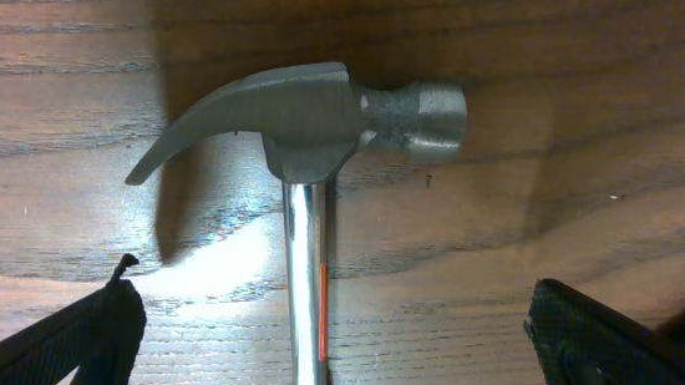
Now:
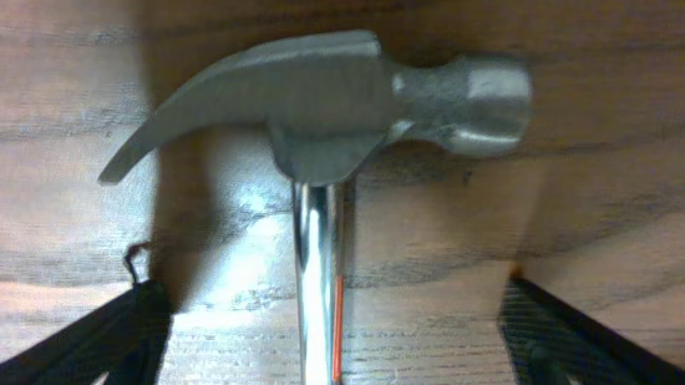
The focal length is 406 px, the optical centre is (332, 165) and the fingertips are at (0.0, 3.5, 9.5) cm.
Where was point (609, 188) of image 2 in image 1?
[547, 188]
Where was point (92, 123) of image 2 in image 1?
[116, 136]
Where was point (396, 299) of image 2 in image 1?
[374, 288]
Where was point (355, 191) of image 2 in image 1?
[336, 192]
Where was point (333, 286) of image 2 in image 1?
[318, 275]
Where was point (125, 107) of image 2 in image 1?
[144, 123]
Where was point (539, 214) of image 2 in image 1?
[490, 211]
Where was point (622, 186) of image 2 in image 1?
[557, 185]
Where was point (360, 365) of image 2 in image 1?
[344, 351]
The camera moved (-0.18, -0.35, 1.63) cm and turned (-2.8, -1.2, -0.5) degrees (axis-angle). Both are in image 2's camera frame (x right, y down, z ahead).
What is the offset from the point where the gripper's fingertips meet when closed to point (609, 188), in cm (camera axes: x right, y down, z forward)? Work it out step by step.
In image 1: (547, 188)
Lens distortion: small
Without the rotation = (547, 188) rotated by (2.8, 1.2, 0.5) degrees = (558, 170)
Disparity in x = 558 - 609 = -51 px
Pixels from centre = 558 - 332 = 226 px
Depth = (focal length · move right - pixels from centre · move ahead) / disparity = (406 · (-0.18) - 226 · 1.63) / (-51) = (-73.08 - 368.38) / (-51) = -441.46 / (-51) = 8.7 cm
Right of the camera = (x - centre x) · depth / focal length = (609 - 332) · 8.7 / 406 = 5.9 cm
Down from the camera = (y - centre y) · depth / focal length = (188 - 165) · 8.7 / 406 = 0.5 cm
From the fingertips = (right, down, depth) - fingertips = (5.9, 0.5, 8.7) - (0.0, 3.5, 9.5) = (5.9, -3.0, -0.8) cm
Would closing now pinch that exact spot? no
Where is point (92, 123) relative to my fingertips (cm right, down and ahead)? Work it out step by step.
In image 1: (116, 136)
Lens distortion: small
Without the rotation = (116, 136) rotated by (2.8, 1.2, 0.5) degrees = (126, 115)
Disparity in x = 126 - 92 = 34 px
Pixels from centre = 126 - 332 = -206 px
Depth = (focal length · move right - pixels from centre · move ahead) / disparity = (406 · (-0.18) - (-206) · 1.63) / 34 = (-73.08 - (-335.78)) / 34 = 262.7 / 34 = 7.7 cm
Right of the camera = (x - centre x) · depth / focal length = (92 - 332) · 7.7 / 406 = -4.6 cm
Down from the camera = (y - centre y) · depth / focal length = (123 - 165) · 7.7 / 406 = -0.8 cm
From the fingertips = (right, down, depth) - fingertips = (-4.6, -0.8, 7.7) - (0.0, 3.5, 9.5) = (-4.6, -4.3, -1.8) cm
Would closing now pinch that exact spot? no
